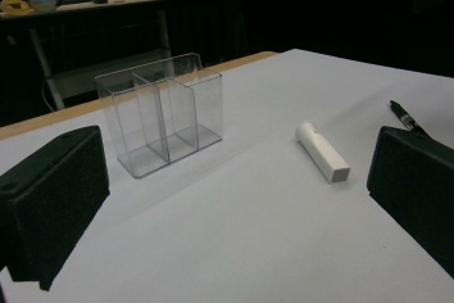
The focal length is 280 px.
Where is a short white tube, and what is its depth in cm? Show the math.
Location: (322, 152)
Edges: (313, 160), (330, 145)
Size in pixels = √((330 − 313)² + (160 − 145)²) = 23 px
Physical size ≈ 2.5 cm
Distance = focal length × physical size / size in pixels = 280 × 2.5 / 23 = 30.4 cm
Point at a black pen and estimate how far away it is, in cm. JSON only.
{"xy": [405, 114], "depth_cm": 38.0}
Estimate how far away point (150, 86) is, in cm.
27.1
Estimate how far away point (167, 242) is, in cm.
23.6
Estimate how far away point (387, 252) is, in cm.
21.7
